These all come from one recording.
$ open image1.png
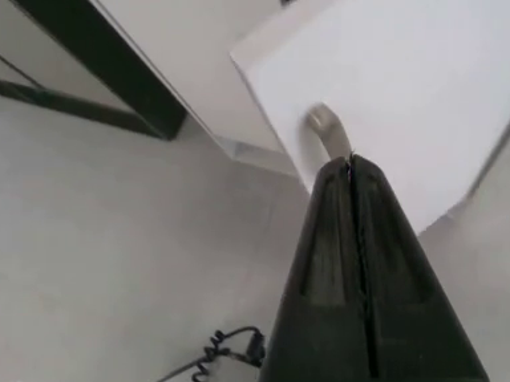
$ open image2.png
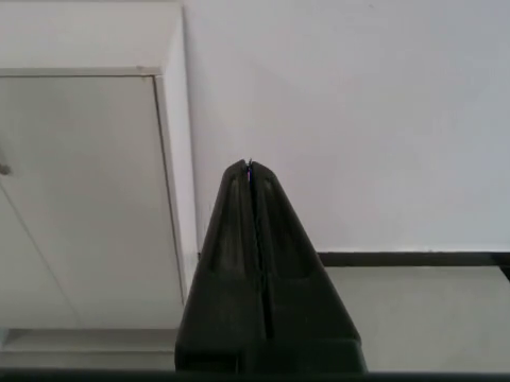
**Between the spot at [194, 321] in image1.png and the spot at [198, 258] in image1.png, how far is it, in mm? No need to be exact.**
159 mm

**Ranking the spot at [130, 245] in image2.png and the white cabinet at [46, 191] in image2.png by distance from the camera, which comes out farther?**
the spot at [130, 245] in image2.png

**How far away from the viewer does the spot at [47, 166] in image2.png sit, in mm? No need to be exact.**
564 mm

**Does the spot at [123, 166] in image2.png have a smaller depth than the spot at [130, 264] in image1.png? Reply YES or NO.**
YES

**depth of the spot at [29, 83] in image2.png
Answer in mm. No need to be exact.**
455 mm

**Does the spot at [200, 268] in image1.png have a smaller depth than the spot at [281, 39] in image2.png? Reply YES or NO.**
NO

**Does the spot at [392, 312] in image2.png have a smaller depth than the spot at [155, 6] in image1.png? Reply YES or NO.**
NO

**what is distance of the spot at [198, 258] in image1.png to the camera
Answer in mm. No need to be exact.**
1153 mm

